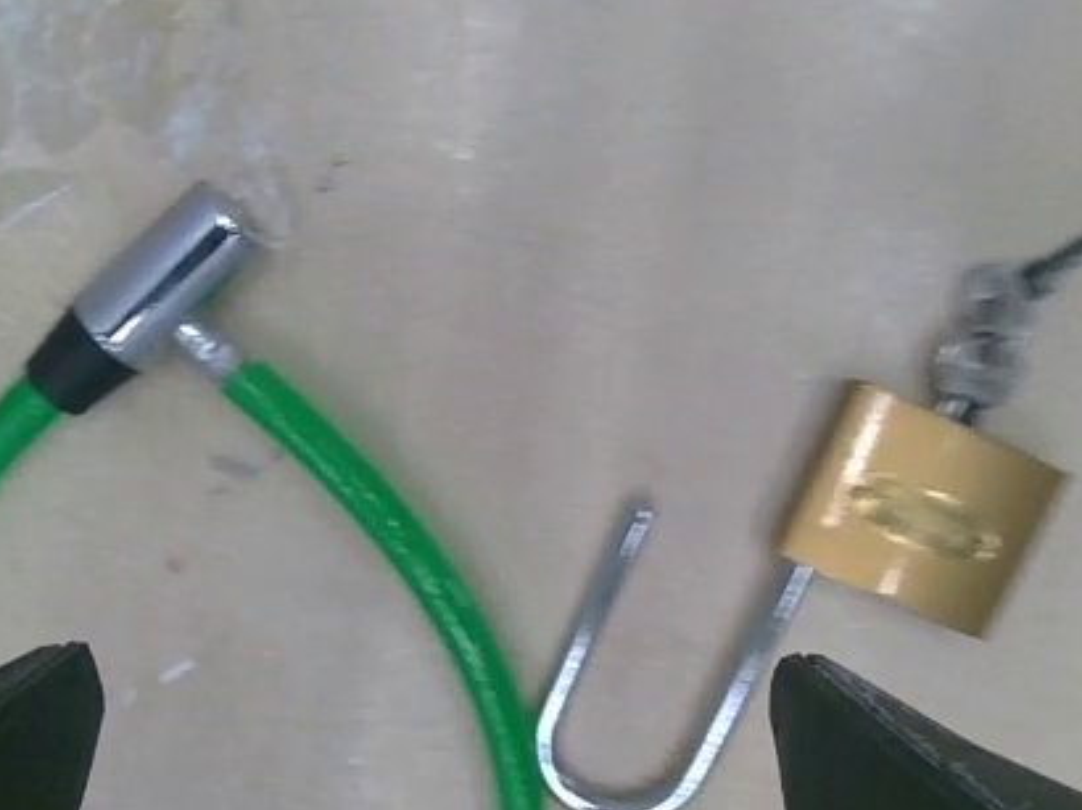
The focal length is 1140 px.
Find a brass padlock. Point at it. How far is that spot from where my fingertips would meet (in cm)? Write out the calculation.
Where the fingertips would meet: at (431, 676), depth ≈ 14.8 cm
Brass padlock: at (914, 521), depth ≈ 26.4 cm
Ahead = object depth - fingertip depth = 26.4 - 14.8 = 11.6 cm
Right of the fingertips ≈ 10.6 cm
Down from the fingertips ≈ -1.7 cm
Straight-line distance = √(ahead² + right² + down²) = √(11.6² + 10.6² + (-1.7)²) = 15.8 cm
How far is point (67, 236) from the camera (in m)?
0.257
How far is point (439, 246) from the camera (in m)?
0.262
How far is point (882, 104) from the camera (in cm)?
26.1
